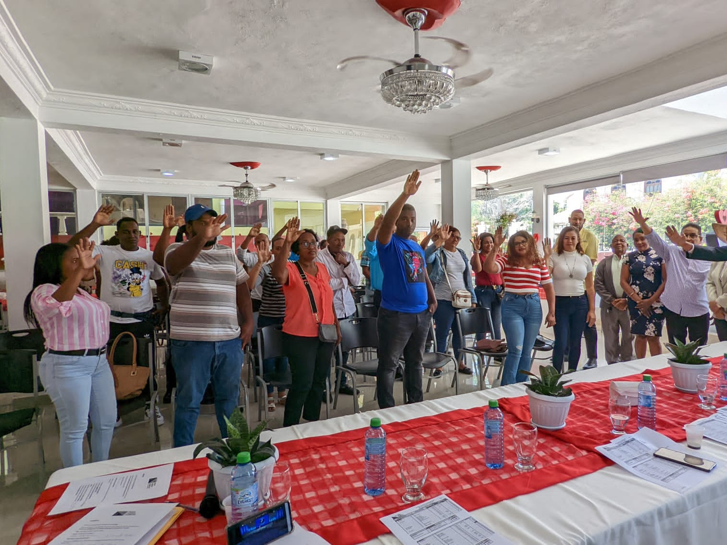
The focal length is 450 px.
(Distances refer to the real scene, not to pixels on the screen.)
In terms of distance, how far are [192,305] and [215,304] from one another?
106 millimetres

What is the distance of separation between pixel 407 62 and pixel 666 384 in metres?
2.18

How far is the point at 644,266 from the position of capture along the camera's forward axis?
12.6 ft

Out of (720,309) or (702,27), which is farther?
(720,309)

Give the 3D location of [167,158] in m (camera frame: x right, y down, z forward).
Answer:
(-2.92, -1.72, 7.03)

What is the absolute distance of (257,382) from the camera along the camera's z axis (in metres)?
3.67

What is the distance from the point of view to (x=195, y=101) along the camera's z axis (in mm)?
4330

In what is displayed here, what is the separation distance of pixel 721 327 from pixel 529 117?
263 cm

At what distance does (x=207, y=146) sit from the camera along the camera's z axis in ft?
20.5

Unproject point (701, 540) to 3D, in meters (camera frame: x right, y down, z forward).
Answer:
(0.88, 0.70, 1.10)

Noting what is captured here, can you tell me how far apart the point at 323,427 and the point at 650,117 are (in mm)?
5233

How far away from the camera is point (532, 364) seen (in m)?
4.59

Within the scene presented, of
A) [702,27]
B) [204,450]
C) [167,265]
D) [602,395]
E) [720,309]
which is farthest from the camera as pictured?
[720,309]

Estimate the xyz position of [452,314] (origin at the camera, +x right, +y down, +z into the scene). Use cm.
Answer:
(87, 40, 430)

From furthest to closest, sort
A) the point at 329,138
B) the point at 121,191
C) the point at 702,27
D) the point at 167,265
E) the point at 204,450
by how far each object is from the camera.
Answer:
the point at 121,191
the point at 329,138
the point at 702,27
the point at 167,265
the point at 204,450

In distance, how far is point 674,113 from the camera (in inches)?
184

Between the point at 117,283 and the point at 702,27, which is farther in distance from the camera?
the point at 117,283

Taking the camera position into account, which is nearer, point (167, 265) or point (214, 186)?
point (167, 265)

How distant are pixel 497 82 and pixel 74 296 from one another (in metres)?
3.43

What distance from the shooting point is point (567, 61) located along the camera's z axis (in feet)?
11.0

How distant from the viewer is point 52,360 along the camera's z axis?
213 cm

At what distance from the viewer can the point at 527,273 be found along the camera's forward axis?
3.54m

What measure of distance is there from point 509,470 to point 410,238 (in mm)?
2001
